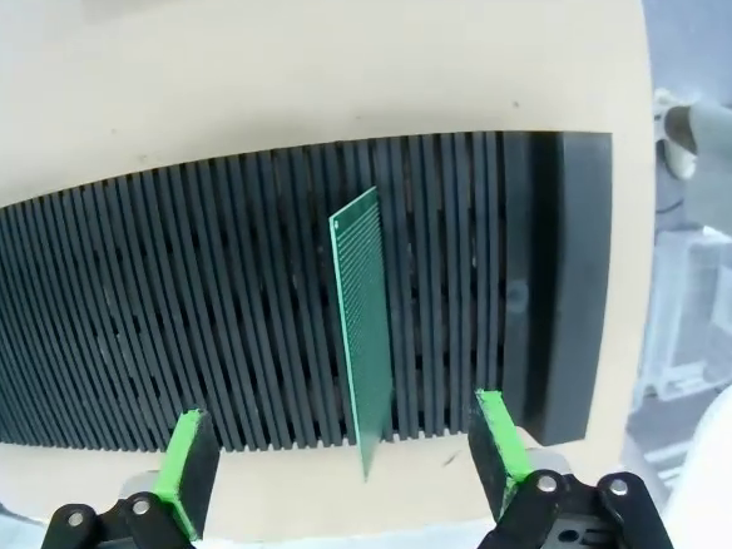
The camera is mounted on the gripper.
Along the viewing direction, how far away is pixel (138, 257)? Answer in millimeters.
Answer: 226 mm.
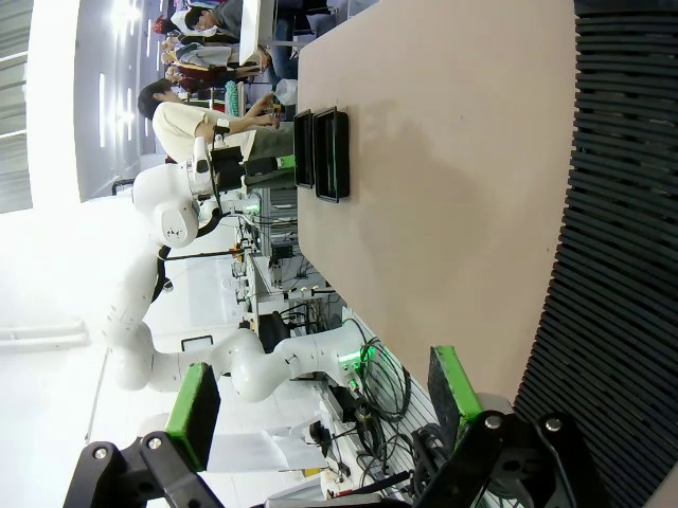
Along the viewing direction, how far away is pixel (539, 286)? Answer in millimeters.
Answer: 335 mm.
